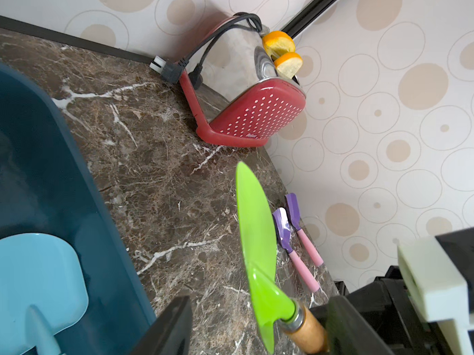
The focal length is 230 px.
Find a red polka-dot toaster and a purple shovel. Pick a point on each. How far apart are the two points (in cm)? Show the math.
Red polka-dot toaster: pixel (244, 103), depth: about 42.1 cm
Purple shovel: pixel (293, 209), depth: about 65.3 cm
Difference in the image plane: about 24.9 cm
Depth difference = 65.3 - 42.1 = 23.2 cm
Distance = sqrt(difference in the image plane^2 + depth difference^2) = sqrt(24.9^2 + 23.2^2) = 34.0 cm
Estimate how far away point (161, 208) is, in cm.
33.8
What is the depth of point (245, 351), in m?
0.349
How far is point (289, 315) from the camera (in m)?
0.145
